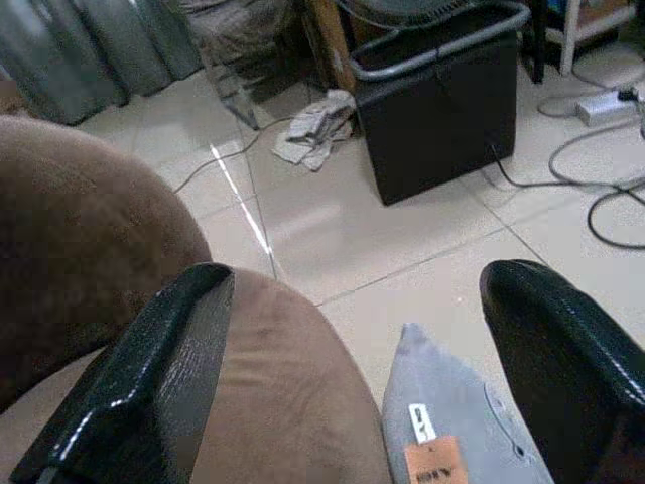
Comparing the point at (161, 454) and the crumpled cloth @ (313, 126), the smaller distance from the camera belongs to the point at (161, 454).
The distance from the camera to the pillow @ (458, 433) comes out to 320 mm.
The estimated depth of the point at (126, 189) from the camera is 449 mm.
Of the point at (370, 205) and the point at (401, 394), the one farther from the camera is the point at (370, 205).
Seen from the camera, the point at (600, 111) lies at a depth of 1044 mm.
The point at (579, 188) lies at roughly 930 mm from the camera.
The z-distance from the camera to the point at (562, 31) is 1199 mm.
